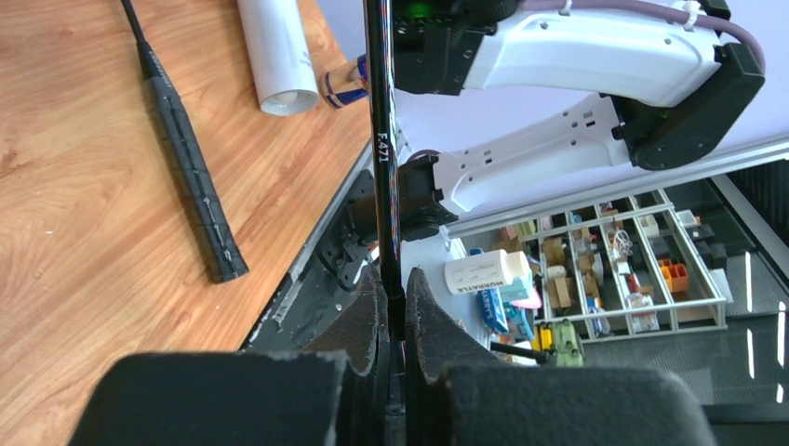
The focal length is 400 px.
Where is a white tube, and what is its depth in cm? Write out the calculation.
Location: (283, 74)
Edges: (250, 60), (307, 48)
Apparent size = sqrt((307 - 250)**2 + (60 - 48)**2) = 58 px
Physical size ~ 6.1 cm
Distance from the camera = focal length * physical size / apparent size = 400 * 6.1 / 58 = 42.1 cm
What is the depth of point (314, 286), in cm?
45.5
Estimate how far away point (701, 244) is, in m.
3.753
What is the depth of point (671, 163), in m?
0.364
